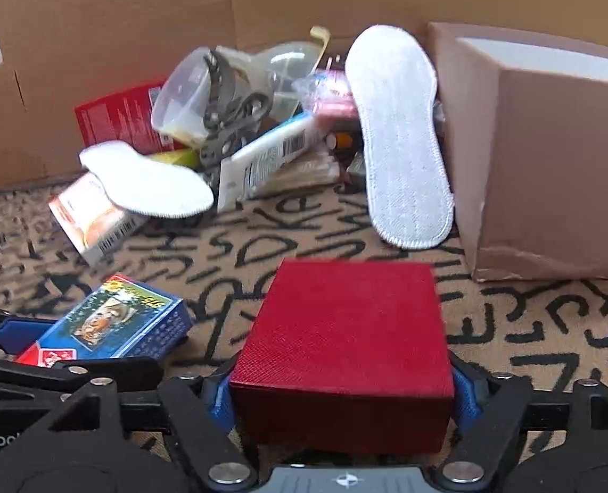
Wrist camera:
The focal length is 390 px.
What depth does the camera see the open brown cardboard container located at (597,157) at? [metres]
approx. 0.149 meters
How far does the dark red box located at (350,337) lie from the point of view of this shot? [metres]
approx. 0.118 meters
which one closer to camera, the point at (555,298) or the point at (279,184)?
the point at (555,298)
